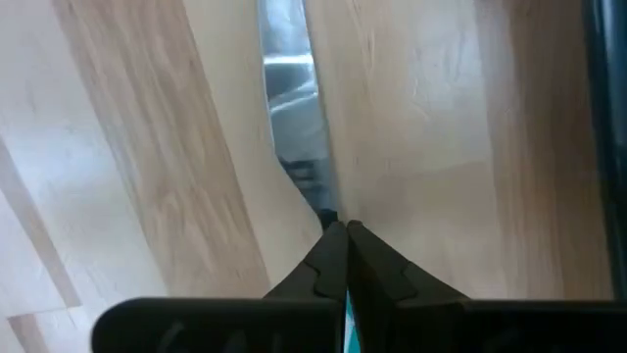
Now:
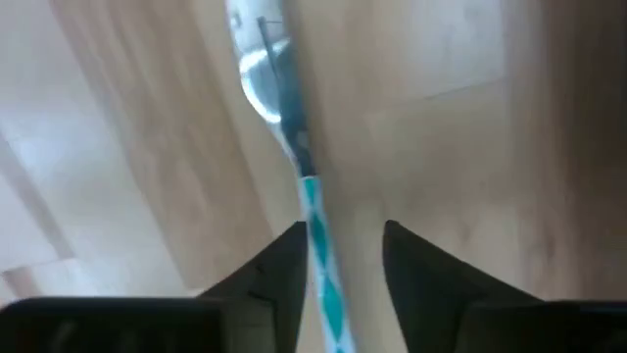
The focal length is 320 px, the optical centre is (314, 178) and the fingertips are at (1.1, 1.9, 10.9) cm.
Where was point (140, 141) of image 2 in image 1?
[152, 201]
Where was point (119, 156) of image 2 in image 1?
[127, 203]
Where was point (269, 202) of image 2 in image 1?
[269, 258]
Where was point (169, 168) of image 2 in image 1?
[178, 226]
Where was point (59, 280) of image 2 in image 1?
[63, 328]
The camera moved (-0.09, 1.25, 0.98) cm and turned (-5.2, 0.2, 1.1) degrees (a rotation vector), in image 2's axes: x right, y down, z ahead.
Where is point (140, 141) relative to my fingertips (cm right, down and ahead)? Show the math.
Same point in image 1: (152, 201)
Lens distortion: small
Without the rotation = (152, 201) rotated by (5.2, -0.2, -1.1) degrees = (151, 175)
Shift in y = 175 − 141 = 34 px
Pixels from centre = 175 − 178 = -3 px
Depth = (focal length × move down − pixels from centre × move ahead) ÷ shift = (320 × 1.25 − (-3) × 0.98) ÷ 34 = (400 − (-2.94)) ÷ 34 = 402.94 ÷ 34 = 11.9 cm
Right of the camera = (x − centre x) × depth ÷ focal length = (140 − 314) × 11.9 ÷ 320 = -6.5 cm
Down from the camera = (y − centre y) × depth ÷ focal length = (141 − 178) × 11.9 ÷ 320 = -1.4 cm
Offset = (right, down, depth) − fingertips = (-6.5, -1.4, 11.9) − (1.1, 1.9, 10.9) = (-7.6, -3.3, 1.0) cm
Between the fingers? no
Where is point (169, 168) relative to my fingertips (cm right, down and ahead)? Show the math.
Same point in image 1: (178, 226)
Lens distortion: small
Without the rotation = (178, 226) rotated by (5.2, -0.2, -1.1) degrees = (179, 199)
Shift in y = 199 − 168 = 31 px
Pixels from centre = 199 − 178 = 21 px
Depth = (focal length × move down − pixels from centre × move ahead) ÷ shift = (320 × 1.25 − 21 × 0.98) ÷ 31 = (400 − 20.58) ÷ 31 = 379.42 ÷ 31 = 12.2 cm
Right of the camera = (x − centre x) × depth ÷ focal length = (169 − 314) × 12.2 ÷ 320 = -5.5 cm
Down from the camera = (y − centre y) × depth ÷ focal length = (168 − 178) × 12.2 ÷ 320 = -0.4 cm
Offset = (right, down, depth) − fingertips = (-5.5, -0.4, 12.2) − (1.1, 1.9, 10.9) = (-6.6, -2.3, 1.3) cm
Between the fingers? no
